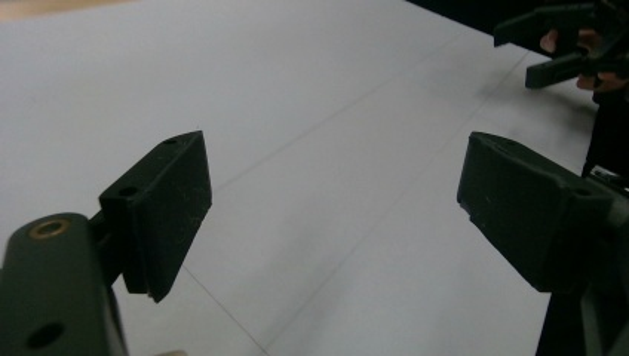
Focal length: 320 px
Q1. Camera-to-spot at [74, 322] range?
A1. Depth: 4.8 centimeters.

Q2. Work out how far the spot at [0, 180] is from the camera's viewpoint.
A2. The depth is 19.5 centimeters.

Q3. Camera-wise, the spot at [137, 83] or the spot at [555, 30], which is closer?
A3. Closer: the spot at [137, 83]

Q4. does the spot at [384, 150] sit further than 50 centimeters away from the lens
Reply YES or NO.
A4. NO

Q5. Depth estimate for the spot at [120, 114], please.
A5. The depth is 24.9 centimeters.

